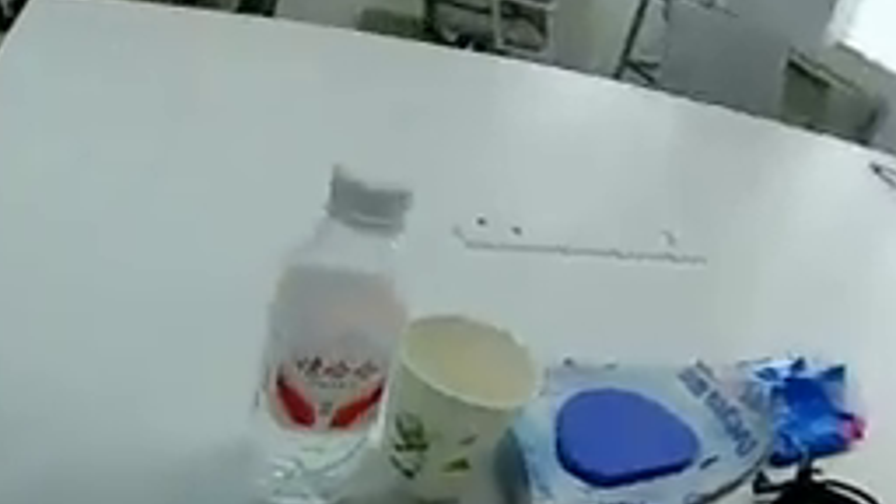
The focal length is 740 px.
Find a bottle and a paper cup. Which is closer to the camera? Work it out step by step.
Bottle: at (341, 313), depth ≈ 29.2 cm
Paper cup: at (463, 379), depth ≈ 35.3 cm
Compare the depths: 29.2 < 35.3
Answer: bottle
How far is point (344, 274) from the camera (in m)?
0.29
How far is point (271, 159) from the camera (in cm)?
67.6
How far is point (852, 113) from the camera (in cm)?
236.6
